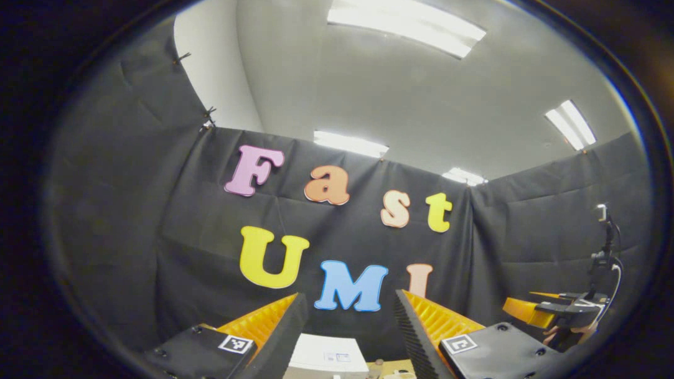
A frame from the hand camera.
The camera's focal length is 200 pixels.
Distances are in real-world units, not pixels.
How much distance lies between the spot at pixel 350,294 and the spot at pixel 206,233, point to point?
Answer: 831 millimetres
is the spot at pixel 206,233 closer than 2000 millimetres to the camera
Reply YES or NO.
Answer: YES
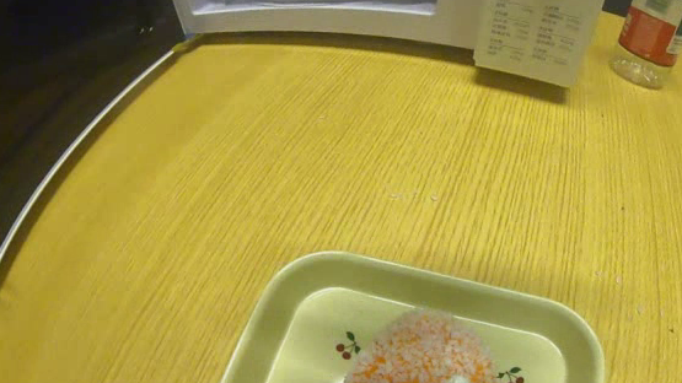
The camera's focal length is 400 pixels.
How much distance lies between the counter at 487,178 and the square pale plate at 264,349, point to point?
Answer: 162 millimetres
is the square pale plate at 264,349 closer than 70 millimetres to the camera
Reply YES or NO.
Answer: NO
